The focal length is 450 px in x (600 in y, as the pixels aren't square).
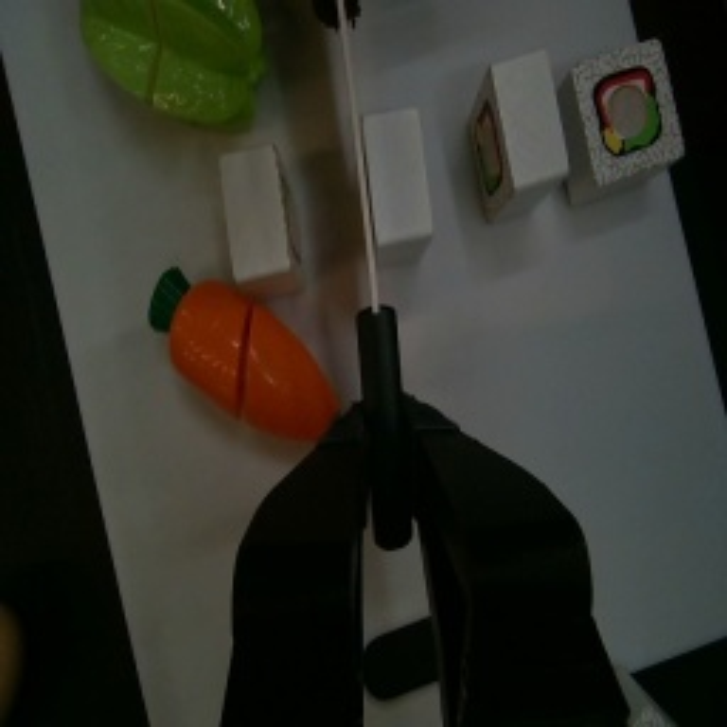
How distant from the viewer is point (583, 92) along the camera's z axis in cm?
16.4

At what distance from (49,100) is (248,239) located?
0.117 meters

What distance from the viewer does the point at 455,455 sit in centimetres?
9.9

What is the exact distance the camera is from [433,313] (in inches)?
7.35

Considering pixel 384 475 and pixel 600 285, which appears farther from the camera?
pixel 600 285

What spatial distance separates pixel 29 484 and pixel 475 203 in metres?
0.209

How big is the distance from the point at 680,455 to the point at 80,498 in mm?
253

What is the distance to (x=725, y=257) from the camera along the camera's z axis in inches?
7.39

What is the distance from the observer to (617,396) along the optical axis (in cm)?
18.6

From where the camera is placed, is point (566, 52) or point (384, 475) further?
point (566, 52)

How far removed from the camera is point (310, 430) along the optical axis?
0.536ft

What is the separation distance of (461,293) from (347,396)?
5.7 centimetres

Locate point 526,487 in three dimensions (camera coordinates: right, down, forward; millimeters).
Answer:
(31, 17, 85)

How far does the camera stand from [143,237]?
0.618 feet

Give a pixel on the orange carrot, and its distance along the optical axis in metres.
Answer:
[254, 356], 0.155 metres

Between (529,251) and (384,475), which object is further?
(529,251)

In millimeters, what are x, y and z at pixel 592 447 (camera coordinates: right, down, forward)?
(96, 26, 186)

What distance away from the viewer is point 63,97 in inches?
7.52
